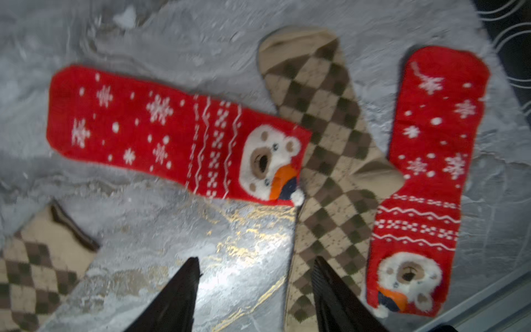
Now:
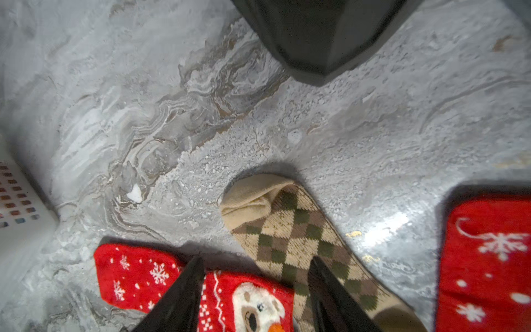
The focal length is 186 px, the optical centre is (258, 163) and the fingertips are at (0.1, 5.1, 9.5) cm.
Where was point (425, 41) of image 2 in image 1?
out of view
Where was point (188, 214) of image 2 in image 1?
[194, 49]
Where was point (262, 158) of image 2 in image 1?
[283, 4]
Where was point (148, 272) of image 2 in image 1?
[142, 107]
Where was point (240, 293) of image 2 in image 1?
[258, 133]
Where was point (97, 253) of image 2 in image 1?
[57, 80]
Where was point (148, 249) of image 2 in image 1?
[147, 81]
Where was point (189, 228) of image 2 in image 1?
[191, 65]
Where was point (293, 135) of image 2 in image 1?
out of view
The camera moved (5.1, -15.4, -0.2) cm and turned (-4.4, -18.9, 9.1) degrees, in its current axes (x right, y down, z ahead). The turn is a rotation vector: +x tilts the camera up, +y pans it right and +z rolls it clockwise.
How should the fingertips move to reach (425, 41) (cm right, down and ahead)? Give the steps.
Same point in image 1: out of view, so can't triangulate
Depth ~ 11.1 cm
Right of the camera ~ 10.0 cm
Down from the camera ~ -6.8 cm
Offset = (right, down, depth) - fingertips = (10.0, -6.8, 11.1) - (0.1, 5.1, 9.5) = (9.9, -11.9, 1.6) cm
Between the fingers? no
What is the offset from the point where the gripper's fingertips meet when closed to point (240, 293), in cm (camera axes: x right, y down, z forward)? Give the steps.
Same point in image 1: (258, 133)
Lens distortion: small
Corrected for the turn = (258, 133) rotated by (4.4, 18.9, -9.1) degrees = (315, 111)
Shift in y = 111 - 293 = -182 px
Pixels from centre = 111 - 163 = -52 px
Depth = (focal length * move down - pixels from centre * move ahead) / shift = (186 * (-15.4) - (-52) * (-0.2)) / (-182) = (-2864.4 - 10.4) / (-182) = -2874.8 / (-182) = 15.8 cm
Right of the camera ~ -1.5 cm
Down from the camera ~ 10.3 cm
Offset = (right, down, depth) - fingertips = (-1.5, 10.3, 15.8) - (0.1, 5.1, 9.5) = (-1.6, 5.2, 6.3) cm
Between the fingers? no
